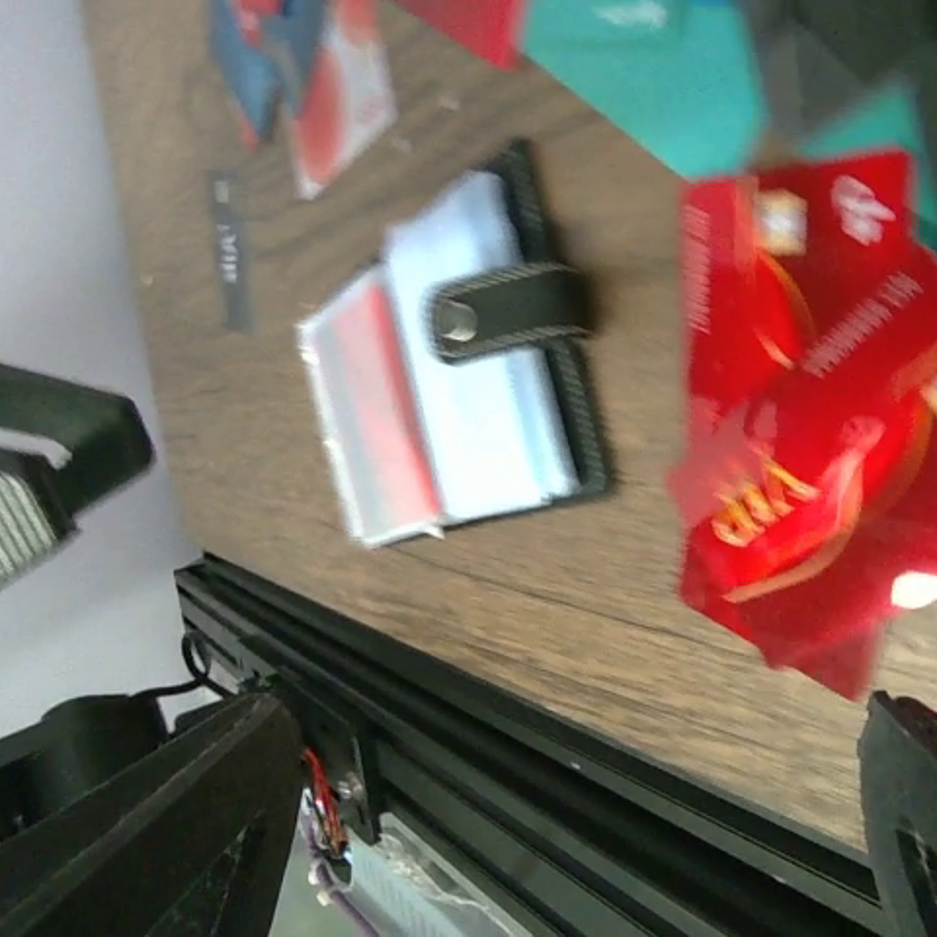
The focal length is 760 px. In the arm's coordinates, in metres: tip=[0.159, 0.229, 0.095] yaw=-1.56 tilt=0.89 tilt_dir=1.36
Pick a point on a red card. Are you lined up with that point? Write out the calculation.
Red card: at (483, 34)
Going straight down, the gripper lands at: (913, 574)
Error right in the picture ~ -0.141 m
Error up in the picture ~ 0.122 m
Picture right, in the arm's axes = (cos(yaw), sin(yaw)) = (cos(-1.56), sin(-1.56)) = (0.011, -1.000)
Picture up, in the arm's axes = (-sin(yaw), cos(yaw)) = (1.000, 0.011)
Move = error right * picture right + error up * picture up = -0.141 * (0.011, -1.000) + 0.122 * (1.000, 0.011) = (0.120, 0.142) m
Target = tip + move = (0.159, 0.229) + (0.120, 0.142) = (0.279, 0.371) m
Distance to move = sqrt(0.120**2 + 0.142**2) = 0.186 m
Lined up (within 0.02 m)? 0.186 >= 0.02, so no
